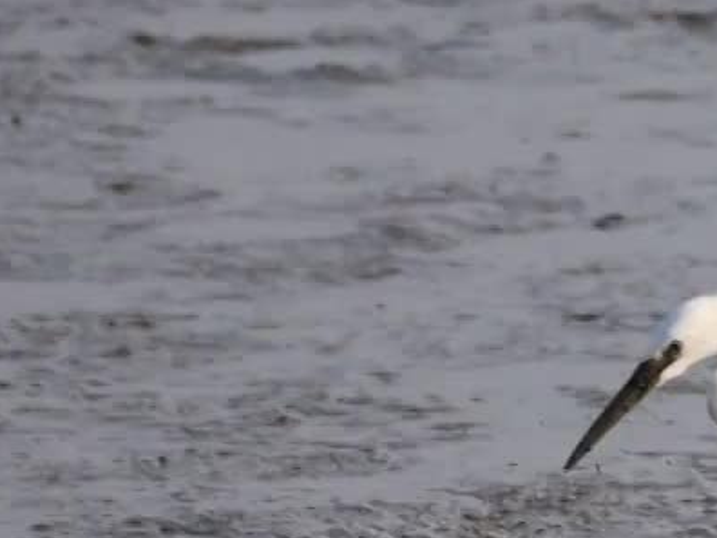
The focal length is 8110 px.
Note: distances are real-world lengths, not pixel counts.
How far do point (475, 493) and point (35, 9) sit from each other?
35.7 ft

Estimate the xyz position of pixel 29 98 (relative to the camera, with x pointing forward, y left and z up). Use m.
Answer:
(27.06, 1.09, 0.57)

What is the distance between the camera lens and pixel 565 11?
29083 mm

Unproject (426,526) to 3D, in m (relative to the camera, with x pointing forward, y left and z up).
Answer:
(18.52, -0.15, -0.59)

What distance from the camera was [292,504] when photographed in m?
18.8

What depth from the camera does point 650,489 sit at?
62.6 ft

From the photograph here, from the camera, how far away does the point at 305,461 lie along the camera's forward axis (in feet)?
63.9

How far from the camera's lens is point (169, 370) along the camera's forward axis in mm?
21128

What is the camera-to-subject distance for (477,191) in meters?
24.5

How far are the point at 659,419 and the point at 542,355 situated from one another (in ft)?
2.95

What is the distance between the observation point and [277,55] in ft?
92.2

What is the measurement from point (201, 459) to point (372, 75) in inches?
314

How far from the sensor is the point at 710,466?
64.1 ft

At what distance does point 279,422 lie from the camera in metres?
20.1

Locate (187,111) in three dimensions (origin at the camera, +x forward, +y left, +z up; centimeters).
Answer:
(2663, 56, 52)
